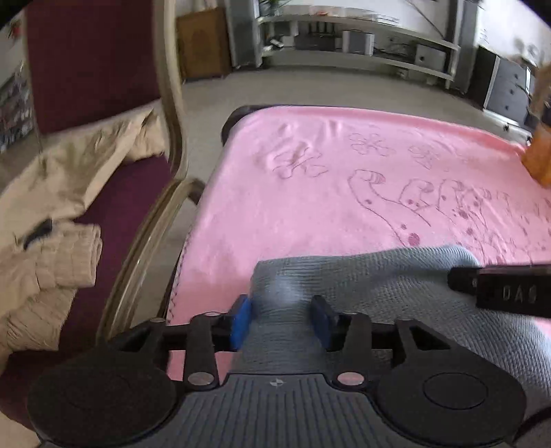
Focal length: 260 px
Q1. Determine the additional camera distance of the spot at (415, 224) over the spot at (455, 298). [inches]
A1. 4.1 inches.

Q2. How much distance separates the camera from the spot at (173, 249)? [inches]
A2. 10.1 inches.

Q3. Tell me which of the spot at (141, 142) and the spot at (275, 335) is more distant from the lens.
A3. The spot at (141, 142).

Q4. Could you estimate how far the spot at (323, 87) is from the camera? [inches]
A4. 59.6 inches.

